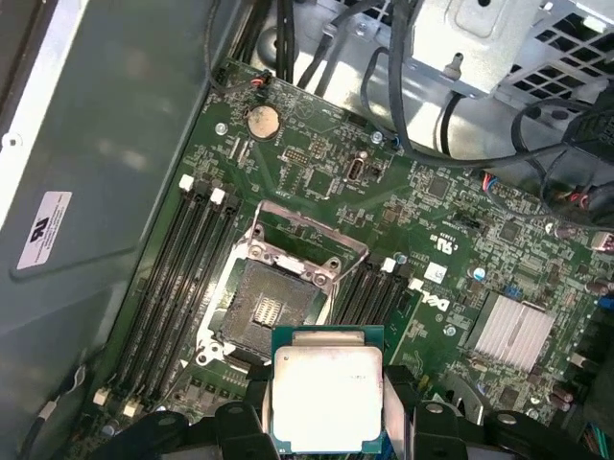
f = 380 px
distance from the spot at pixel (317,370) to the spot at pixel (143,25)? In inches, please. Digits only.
5.8
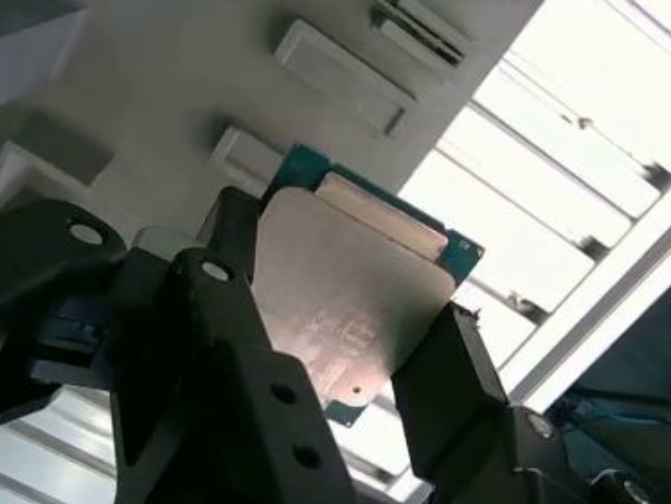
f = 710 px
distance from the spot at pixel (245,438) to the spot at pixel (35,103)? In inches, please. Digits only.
9.8
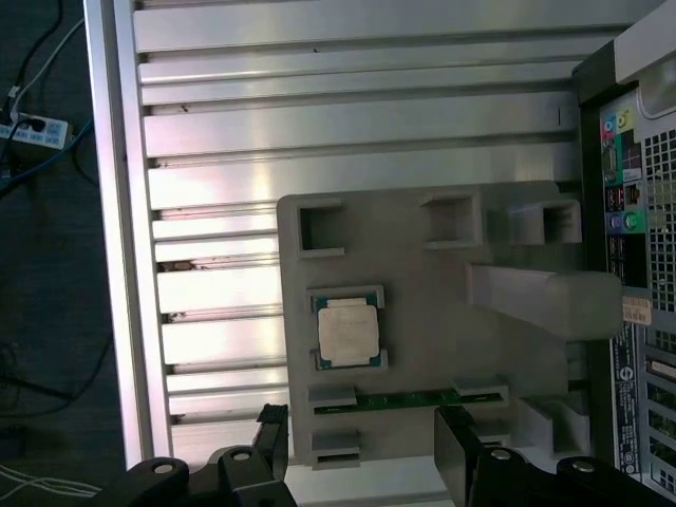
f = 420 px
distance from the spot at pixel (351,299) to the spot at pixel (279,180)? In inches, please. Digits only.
4.1
